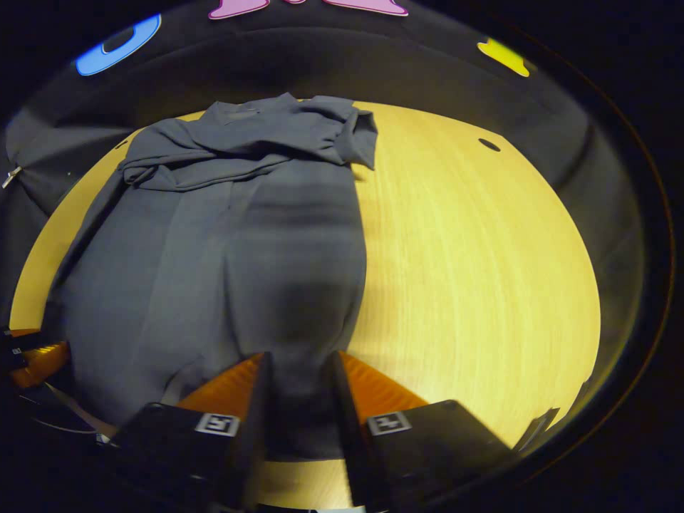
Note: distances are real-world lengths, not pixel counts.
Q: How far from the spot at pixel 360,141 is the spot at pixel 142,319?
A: 33.9 cm
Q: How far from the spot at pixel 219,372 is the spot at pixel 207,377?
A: 1.1 cm
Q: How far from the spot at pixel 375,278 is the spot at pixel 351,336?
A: 5.7 cm
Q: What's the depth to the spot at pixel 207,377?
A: 11.6 cm
